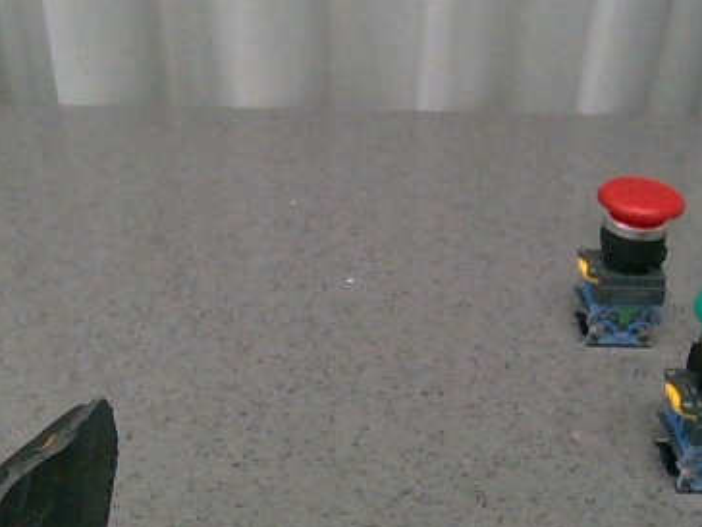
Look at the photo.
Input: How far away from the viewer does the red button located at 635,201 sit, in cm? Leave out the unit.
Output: 34.5
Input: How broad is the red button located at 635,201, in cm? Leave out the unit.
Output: 3.7
